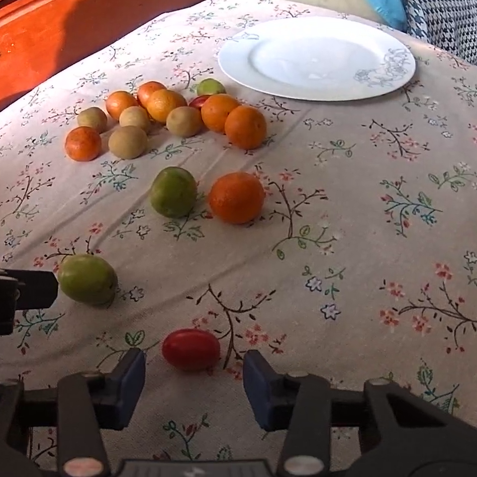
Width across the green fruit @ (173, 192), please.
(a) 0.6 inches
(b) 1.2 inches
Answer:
b
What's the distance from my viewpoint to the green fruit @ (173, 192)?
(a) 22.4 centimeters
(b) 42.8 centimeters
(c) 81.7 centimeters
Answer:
a
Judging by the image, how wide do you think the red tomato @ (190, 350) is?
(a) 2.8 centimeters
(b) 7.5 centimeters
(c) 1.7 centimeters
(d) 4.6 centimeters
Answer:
a
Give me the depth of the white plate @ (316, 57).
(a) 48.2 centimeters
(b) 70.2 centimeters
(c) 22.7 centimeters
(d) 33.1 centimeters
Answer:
d
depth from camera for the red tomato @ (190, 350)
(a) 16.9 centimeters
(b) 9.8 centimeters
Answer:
a
